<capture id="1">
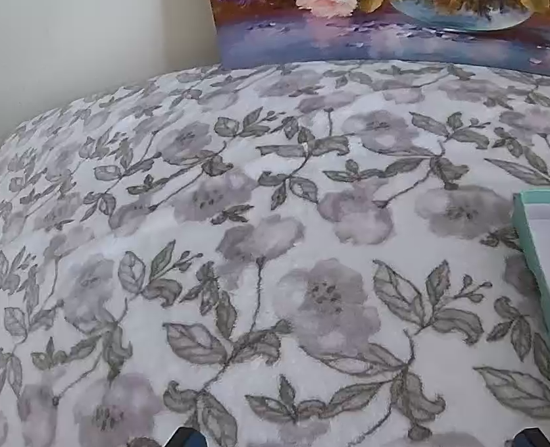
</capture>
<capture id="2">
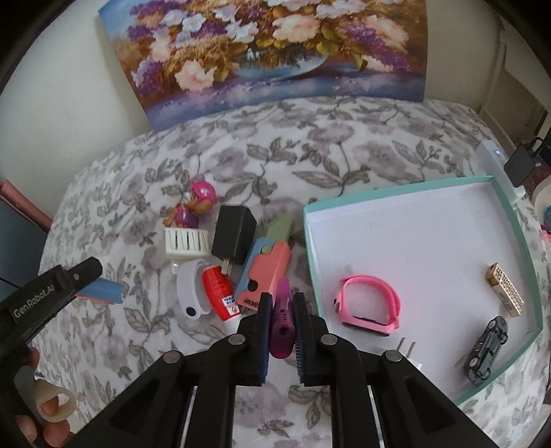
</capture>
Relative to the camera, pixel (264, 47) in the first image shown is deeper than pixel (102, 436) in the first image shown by 282 mm.
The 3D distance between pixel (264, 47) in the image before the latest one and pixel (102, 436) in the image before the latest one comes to 482 mm.
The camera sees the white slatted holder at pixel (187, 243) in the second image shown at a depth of 205 mm.
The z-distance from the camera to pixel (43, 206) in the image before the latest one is 453 mm.
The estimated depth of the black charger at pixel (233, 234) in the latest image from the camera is 196 mm.
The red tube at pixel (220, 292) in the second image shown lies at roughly 190 mm from the camera.
